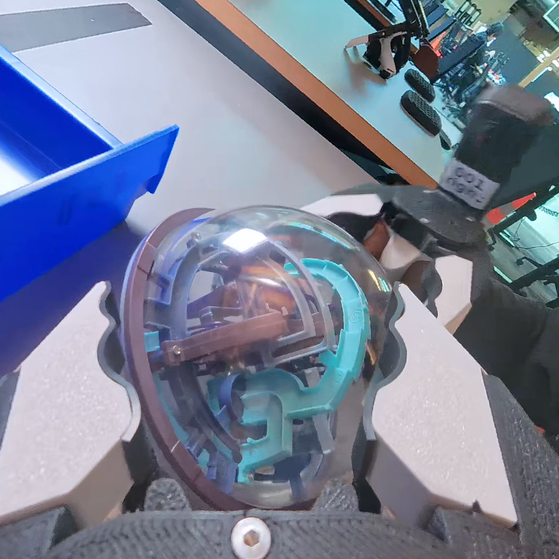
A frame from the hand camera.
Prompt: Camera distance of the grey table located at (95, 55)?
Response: 41.1cm.

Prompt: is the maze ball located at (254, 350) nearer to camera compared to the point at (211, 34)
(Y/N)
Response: Y.

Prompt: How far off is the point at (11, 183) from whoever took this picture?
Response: 24.7cm.

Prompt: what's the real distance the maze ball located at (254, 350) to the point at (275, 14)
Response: 81.2cm.

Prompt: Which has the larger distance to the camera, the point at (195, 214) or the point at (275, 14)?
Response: The point at (275, 14).

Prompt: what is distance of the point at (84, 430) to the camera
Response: 6.5cm.

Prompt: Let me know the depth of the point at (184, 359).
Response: 11.1cm.

